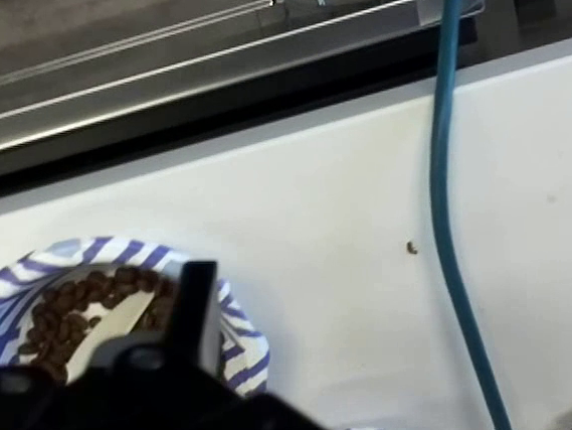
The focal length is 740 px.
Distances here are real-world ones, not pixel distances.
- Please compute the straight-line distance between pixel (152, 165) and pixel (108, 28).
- approx. 88.5 centimetres
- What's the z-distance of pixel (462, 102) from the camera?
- approx. 36.1 centimetres
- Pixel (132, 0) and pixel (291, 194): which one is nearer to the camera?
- pixel (291, 194)
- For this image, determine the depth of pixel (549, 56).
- approx. 36.2 centimetres
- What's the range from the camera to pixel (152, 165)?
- approx. 36.8 centimetres
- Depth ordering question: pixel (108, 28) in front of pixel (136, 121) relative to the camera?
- no
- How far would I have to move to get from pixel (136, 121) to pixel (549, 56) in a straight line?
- approx. 21.8 centimetres
